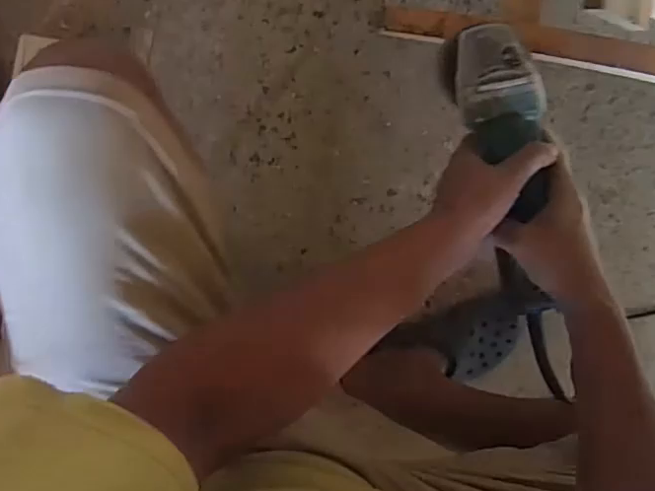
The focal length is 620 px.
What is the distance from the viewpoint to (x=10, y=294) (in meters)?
0.364

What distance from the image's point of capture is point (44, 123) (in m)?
0.334

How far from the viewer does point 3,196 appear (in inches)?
13.94

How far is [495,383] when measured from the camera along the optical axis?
31.31 inches

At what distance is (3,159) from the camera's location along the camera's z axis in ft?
1.149
